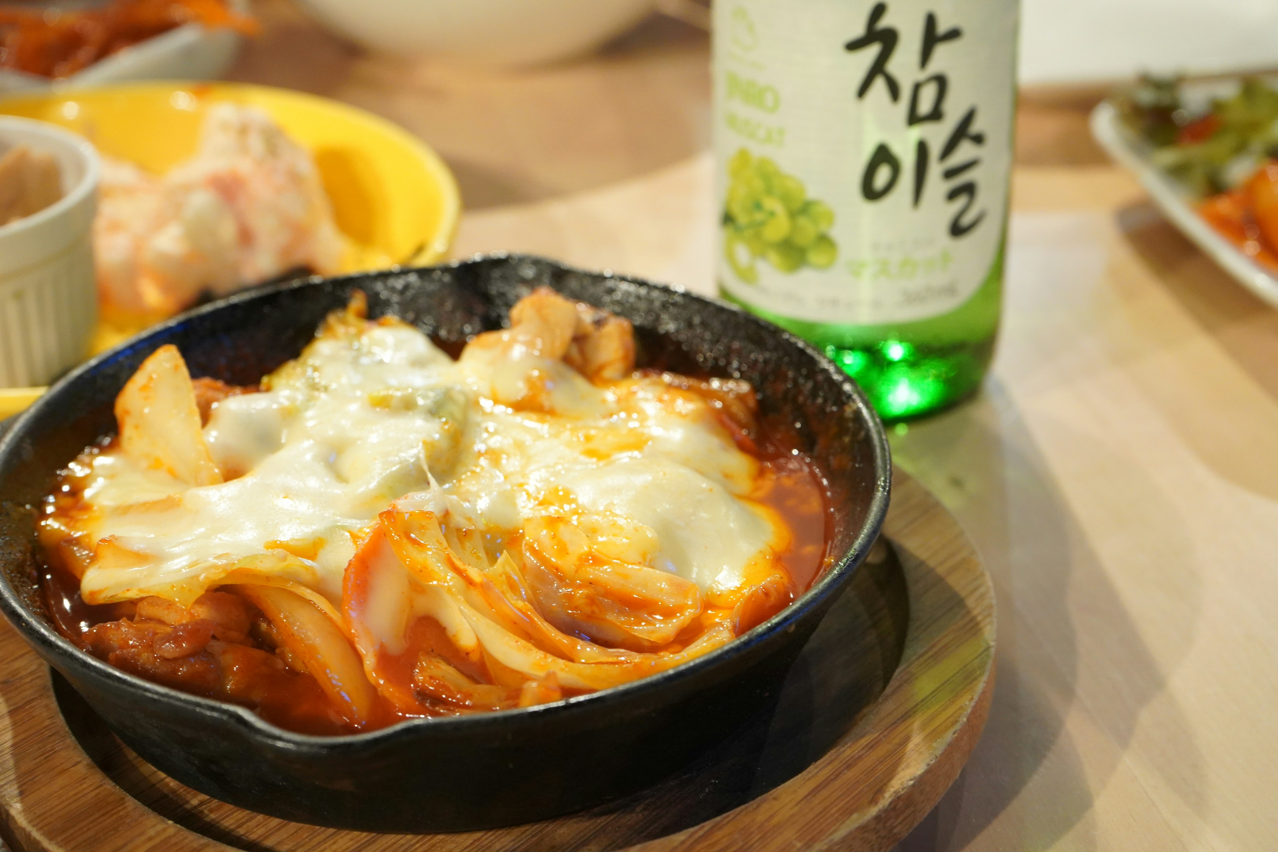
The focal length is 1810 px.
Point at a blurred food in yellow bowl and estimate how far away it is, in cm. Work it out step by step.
Pixel: (211, 219)
Endpoints: (99, 267), (319, 173)
Apparent size = √((319 − 99)² + (267 − 173)²) = 239 px
Physical size ≈ 6.5 cm
Depth = focal length × physical size / apparent size = 1810 × 6.5 / 239 = 49.2 cm
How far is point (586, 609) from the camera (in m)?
0.30
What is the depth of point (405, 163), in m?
0.53
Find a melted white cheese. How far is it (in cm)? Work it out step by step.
Pixel: (414, 436)
Endpoints: (87, 492), (746, 456)
Apparent size = √((746 − 87)² + (492 − 456)²) = 660 px
Physical size ≈ 11.9 cm
Depth = focal length × physical size / apparent size = 1810 × 11.9 / 660 = 32.6 cm
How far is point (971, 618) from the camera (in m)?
0.33
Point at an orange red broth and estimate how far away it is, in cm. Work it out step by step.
Pixel: (424, 634)
Endpoints: (80, 646), (827, 538)
Apparent size = √((827 − 80)² + (646 − 538)²) = 755 px
Physical size ≈ 13.1 cm
Depth = focal length × physical size / apparent size = 1810 × 13.1 / 755 = 31.4 cm
